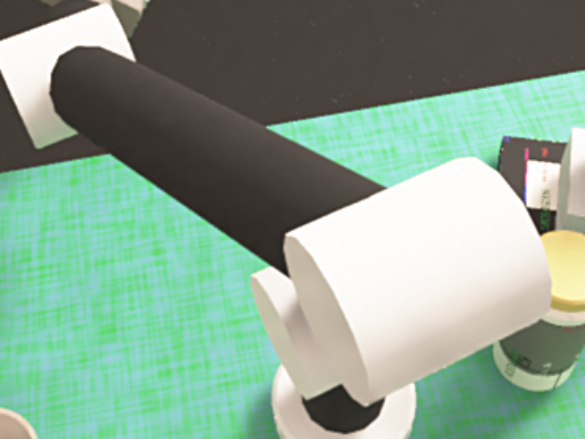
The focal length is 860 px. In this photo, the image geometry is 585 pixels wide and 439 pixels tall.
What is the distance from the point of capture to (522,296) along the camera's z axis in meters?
0.358

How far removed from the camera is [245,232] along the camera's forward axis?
0.434m

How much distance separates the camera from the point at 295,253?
0.377 m

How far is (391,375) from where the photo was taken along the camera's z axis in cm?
35.1

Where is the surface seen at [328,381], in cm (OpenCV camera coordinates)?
(2.1, 9.4, 50.2)

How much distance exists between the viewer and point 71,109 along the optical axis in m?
0.573

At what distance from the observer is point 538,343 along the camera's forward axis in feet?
1.990

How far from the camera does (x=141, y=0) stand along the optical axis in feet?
2.479

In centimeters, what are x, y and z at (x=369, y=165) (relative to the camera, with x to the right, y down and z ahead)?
(7.3, -5.1, 80.6)

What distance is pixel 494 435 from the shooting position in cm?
65.5

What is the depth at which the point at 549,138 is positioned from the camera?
813 millimetres
